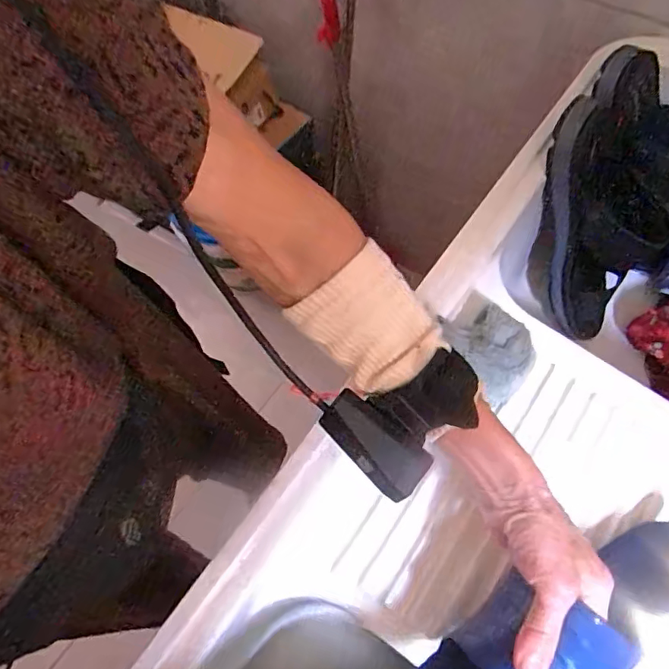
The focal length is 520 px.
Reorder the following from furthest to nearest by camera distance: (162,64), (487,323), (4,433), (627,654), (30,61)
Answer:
(487,323) → (627,654) → (4,433) → (162,64) → (30,61)

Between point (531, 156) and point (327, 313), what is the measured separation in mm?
336

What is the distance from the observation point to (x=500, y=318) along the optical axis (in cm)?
43.9

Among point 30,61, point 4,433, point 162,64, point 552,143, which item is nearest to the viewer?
point 30,61

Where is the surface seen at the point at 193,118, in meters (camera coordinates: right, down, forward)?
(-0.054, -0.086, 0.216)

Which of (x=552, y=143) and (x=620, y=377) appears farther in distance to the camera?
(x=552, y=143)

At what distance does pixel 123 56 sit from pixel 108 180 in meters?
0.045

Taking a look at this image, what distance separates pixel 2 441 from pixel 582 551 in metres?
0.307

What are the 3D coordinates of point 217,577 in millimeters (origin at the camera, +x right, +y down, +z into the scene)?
(-81, 175, 386)

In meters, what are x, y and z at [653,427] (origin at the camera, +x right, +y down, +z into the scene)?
(0.292, 0.084, 0.442)

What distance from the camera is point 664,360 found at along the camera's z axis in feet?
1.917

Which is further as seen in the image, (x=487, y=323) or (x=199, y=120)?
(x=487, y=323)

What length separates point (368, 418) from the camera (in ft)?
1.014

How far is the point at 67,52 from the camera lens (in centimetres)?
18.0

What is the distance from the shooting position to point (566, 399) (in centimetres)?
45.9

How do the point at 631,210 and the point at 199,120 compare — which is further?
the point at 631,210

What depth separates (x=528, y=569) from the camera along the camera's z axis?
293 millimetres

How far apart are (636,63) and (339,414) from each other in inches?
20.11

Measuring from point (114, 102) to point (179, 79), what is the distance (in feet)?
0.092

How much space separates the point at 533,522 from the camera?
297 millimetres

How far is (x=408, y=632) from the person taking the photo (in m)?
0.388

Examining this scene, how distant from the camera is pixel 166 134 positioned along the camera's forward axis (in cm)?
21.3

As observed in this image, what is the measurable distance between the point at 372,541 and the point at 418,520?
4.0cm
